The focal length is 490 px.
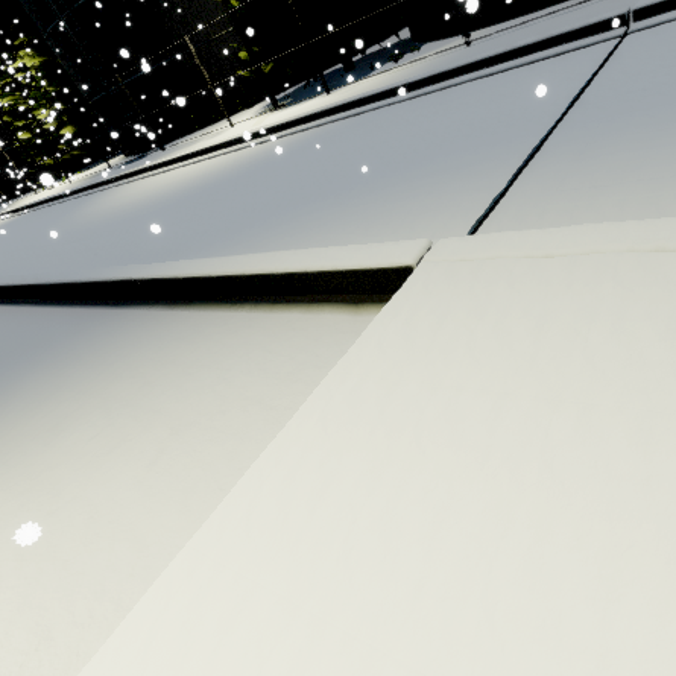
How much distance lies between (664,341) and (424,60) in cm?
1436

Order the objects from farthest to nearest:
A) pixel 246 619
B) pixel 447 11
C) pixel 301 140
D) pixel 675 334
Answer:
pixel 447 11 > pixel 301 140 > pixel 675 334 > pixel 246 619

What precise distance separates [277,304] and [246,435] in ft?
6.75

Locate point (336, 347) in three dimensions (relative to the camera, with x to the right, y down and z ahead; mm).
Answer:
(11, 89, 4232)

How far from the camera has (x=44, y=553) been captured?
3484 millimetres

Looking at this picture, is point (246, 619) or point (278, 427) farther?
point (278, 427)

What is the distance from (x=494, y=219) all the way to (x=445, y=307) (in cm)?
177

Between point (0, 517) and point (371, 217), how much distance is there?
4501mm

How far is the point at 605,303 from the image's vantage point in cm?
247

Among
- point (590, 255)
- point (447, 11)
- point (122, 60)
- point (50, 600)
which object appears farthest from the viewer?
point (122, 60)

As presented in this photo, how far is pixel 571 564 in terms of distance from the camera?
1517 mm

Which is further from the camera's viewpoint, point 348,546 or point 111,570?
point 111,570

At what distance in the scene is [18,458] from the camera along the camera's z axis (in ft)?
16.4

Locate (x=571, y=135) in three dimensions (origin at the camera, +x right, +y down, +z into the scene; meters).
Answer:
(2.64, -2.26, 5.31)

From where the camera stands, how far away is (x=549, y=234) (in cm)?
320

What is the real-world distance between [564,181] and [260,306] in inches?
134

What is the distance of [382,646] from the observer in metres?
1.60

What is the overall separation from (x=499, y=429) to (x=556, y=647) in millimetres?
932

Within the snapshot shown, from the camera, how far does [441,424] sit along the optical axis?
7.52 ft

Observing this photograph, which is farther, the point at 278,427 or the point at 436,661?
the point at 278,427

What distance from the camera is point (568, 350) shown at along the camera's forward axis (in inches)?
91.2

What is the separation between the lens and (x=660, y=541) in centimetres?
145

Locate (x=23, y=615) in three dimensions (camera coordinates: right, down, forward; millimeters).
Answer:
(-1826, 1647, 3014)
